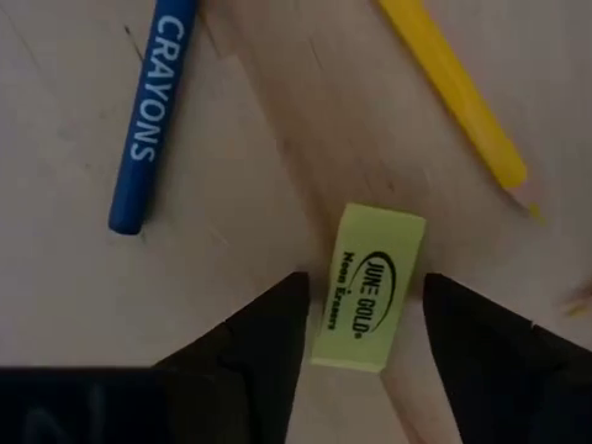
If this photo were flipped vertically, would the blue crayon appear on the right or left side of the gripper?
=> left
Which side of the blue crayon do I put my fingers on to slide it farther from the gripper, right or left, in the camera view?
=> right
